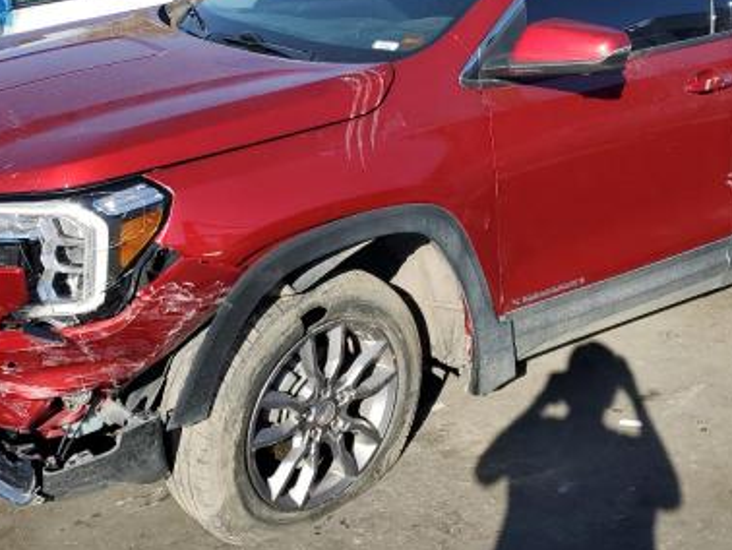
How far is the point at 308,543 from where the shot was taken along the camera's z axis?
3.07m

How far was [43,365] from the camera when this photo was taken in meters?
2.47

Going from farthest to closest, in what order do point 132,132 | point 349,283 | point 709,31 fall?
1. point 709,31
2. point 349,283
3. point 132,132

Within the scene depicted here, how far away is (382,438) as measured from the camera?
3.25m

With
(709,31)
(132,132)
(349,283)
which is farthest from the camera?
(709,31)

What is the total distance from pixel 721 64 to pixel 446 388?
1657mm

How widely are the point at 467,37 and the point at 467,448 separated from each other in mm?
1466

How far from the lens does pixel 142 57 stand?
10.4 feet

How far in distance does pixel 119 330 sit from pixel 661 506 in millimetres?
1822

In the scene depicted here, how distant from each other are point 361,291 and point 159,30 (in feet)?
4.48

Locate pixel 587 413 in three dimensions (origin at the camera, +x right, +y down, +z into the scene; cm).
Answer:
(85, 53, 374)

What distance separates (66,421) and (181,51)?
129 cm

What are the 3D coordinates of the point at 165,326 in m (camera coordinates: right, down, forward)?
(-0.50, 0.13, 2.52)

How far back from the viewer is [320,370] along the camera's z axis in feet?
9.86

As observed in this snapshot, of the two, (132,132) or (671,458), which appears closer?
(132,132)

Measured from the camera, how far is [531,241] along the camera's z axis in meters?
3.21

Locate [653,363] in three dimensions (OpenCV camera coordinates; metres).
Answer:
(1.22, 0.37, 4.11)

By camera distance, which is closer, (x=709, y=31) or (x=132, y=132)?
(x=132, y=132)

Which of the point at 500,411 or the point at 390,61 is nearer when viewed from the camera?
the point at 390,61

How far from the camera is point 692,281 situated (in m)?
3.79

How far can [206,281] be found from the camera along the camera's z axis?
2.54 metres

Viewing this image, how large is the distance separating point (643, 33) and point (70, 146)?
2007 millimetres

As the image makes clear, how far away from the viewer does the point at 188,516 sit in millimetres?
3231
